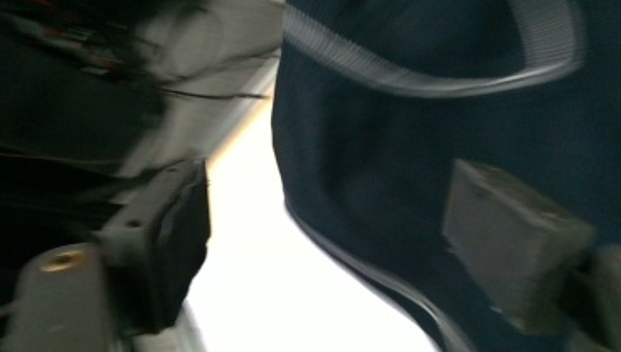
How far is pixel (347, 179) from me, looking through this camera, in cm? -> 28.5 centimetres.
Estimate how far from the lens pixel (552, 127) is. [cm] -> 22.8 centimetres.
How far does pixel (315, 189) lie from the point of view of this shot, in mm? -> 293 millimetres.
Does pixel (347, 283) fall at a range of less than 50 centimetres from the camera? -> Yes.
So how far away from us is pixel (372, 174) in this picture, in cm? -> 27.8 centimetres.
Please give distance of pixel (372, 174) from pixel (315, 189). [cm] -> 4.7 centimetres.
